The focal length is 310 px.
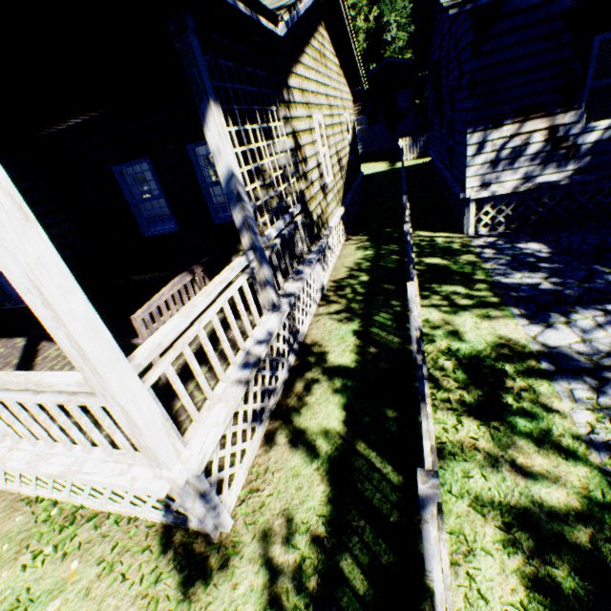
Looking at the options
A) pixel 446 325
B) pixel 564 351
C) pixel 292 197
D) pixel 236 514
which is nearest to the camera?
pixel 236 514

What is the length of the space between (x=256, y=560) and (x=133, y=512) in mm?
1559

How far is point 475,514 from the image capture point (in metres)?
2.71

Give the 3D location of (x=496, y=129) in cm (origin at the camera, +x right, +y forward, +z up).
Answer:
(420, 671, 387)

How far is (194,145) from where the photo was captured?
5.98 meters

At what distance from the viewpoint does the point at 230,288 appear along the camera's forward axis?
11.7 feet

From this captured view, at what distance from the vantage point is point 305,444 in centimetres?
372

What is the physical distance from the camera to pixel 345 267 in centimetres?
806

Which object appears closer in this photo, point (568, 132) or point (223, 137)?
point (223, 137)

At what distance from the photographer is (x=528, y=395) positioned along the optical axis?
360 cm

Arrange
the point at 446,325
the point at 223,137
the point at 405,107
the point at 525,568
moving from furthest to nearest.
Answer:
the point at 405,107, the point at 446,325, the point at 223,137, the point at 525,568

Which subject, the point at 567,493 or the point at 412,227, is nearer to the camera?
the point at 567,493

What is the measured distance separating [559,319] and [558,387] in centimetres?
148

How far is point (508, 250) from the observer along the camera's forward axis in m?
6.81

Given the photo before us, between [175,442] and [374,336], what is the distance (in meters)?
3.61

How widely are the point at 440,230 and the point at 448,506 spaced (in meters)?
7.66

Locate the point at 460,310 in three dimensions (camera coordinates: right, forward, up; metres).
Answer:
(2.70, 5.32, -0.09)

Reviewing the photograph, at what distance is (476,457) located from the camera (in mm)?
3127

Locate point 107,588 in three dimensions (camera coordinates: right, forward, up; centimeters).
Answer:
(-186, 287, -266)

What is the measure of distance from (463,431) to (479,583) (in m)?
1.37

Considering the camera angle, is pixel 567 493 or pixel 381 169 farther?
pixel 381 169

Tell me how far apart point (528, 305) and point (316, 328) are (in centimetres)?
357

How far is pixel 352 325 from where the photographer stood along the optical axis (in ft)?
18.7
